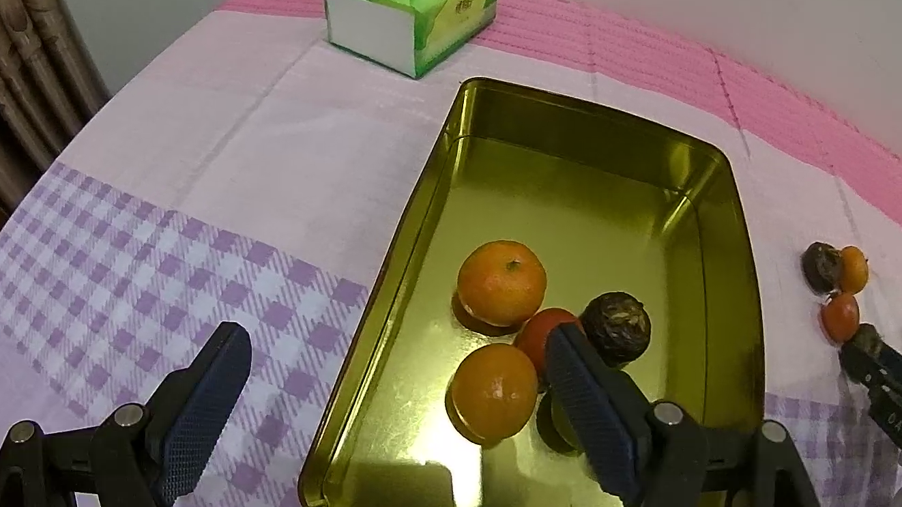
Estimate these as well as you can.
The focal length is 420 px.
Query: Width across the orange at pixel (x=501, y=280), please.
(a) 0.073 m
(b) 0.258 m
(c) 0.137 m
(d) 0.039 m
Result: d
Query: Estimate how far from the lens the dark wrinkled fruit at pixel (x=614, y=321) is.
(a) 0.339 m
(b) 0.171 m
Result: b
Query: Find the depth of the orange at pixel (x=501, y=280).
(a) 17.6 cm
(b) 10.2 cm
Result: a
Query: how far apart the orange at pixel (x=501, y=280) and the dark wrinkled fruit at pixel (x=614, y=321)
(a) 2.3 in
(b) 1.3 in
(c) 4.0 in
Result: a
